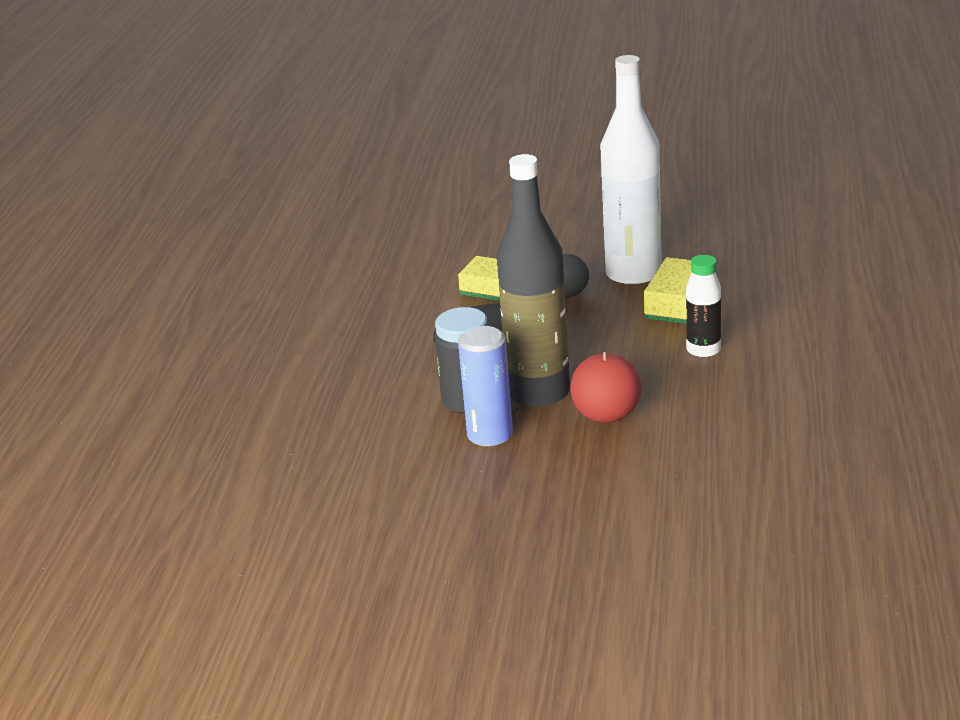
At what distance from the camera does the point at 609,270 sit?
6.898ft

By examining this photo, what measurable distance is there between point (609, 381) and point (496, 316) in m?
0.295

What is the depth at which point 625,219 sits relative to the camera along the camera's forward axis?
2.042m

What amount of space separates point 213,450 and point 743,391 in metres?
0.627

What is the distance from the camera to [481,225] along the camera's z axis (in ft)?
7.460

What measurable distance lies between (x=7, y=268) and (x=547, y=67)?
1.037 m

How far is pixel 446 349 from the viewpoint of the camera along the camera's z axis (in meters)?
1.804

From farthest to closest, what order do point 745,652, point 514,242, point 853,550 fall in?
point 514,242
point 853,550
point 745,652

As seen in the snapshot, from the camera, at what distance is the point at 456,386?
1826 mm

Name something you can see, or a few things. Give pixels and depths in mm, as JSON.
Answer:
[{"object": "can", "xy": [485, 385], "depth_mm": 1741}]

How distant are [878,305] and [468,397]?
0.581 metres

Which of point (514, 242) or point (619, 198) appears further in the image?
point (619, 198)

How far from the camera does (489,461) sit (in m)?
1.764

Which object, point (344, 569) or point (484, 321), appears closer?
point (344, 569)

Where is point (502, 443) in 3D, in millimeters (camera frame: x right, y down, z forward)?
(26, 96, 1792)

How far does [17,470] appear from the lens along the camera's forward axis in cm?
182.2

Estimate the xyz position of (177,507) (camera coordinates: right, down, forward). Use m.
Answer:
(-0.336, 0.164, 1.734)

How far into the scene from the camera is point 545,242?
1.758 meters
